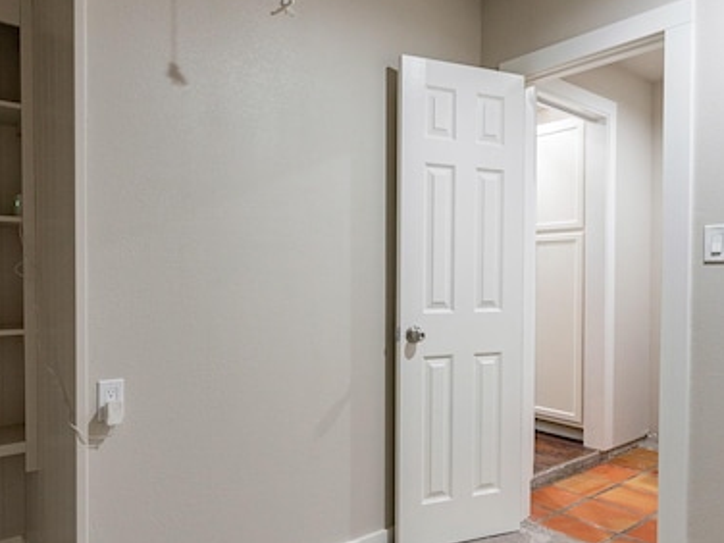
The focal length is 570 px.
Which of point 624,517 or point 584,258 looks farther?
point 584,258

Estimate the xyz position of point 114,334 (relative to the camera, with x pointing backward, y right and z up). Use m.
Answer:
(-1.74, -0.76, -0.19)

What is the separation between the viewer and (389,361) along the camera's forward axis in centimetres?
248

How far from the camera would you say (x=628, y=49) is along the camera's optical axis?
7.82 feet

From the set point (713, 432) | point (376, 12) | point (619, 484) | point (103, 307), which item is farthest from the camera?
point (619, 484)

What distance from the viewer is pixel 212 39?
1976 mm

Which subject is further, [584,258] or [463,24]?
[584,258]

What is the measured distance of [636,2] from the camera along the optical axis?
2335 mm

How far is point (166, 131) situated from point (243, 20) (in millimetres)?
520

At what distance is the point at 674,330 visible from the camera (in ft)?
7.13

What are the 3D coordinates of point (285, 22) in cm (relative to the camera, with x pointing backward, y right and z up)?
(-217, -29, 93)

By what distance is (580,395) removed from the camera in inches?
155

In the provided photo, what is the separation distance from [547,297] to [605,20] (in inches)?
85.3

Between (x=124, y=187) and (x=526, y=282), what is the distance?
199 centimetres

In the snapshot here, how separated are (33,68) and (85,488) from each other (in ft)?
4.93

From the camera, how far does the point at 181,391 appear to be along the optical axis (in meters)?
1.87

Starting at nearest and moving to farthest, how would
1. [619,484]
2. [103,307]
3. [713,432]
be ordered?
[103,307] < [713,432] < [619,484]

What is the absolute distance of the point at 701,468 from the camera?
2113mm

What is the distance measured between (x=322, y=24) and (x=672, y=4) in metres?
1.32

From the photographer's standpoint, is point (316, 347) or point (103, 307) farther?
point (316, 347)

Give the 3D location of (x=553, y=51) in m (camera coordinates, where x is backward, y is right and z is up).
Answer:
(-2.61, 0.85, 0.98)

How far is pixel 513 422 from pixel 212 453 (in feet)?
4.62

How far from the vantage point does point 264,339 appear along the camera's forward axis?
2084 millimetres
